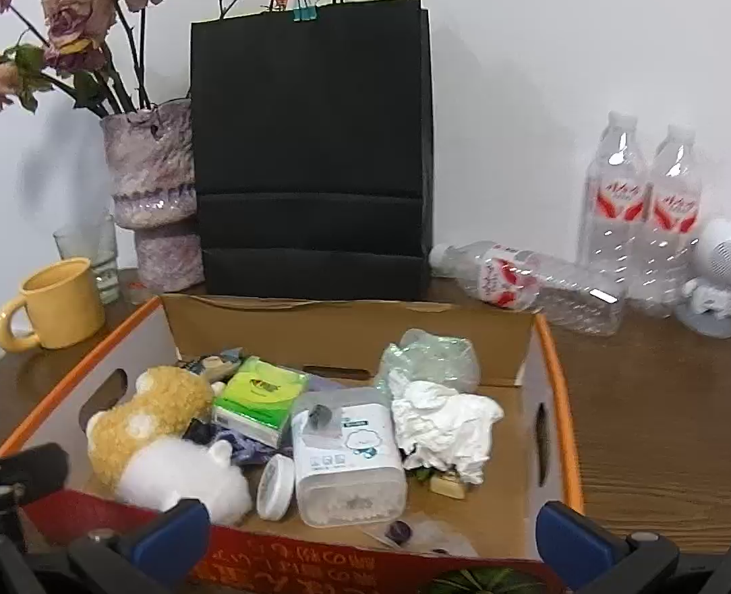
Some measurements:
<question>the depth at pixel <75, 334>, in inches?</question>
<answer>About 20.3in.</answer>
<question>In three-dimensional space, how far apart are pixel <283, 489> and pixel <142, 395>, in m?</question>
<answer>About 0.120m.</answer>
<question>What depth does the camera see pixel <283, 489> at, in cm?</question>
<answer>About 26.9cm.</answer>
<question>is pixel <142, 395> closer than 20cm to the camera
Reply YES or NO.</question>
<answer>NO.</answer>
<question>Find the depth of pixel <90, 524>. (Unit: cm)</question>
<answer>About 22.9cm.</answer>
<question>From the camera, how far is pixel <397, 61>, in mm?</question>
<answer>About 438mm.</answer>
